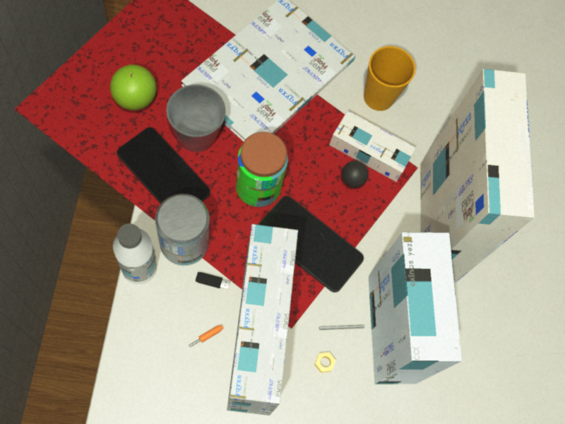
Does the box at column 480, row 171 lie beyond 40 cm of the camera?
Yes.
What is the distance between the camera and the phone at column 160, row 167 in centimeters? Leave out the unit.
114.5
what depth is the USB stick at column 212, row 280 at
Report lengths in centimeters. Leave out the unit.
109.0
Determine whether point column 298, row 372 is located at a distance greater than 200 cm from the camera.
No.
How far does the camera sit from point column 246, row 102 in centimeters? Leave out the unit.
119.1
Need the closer of point column 196, row 380 and point column 125, row 212 to the camera.
point column 196, row 380
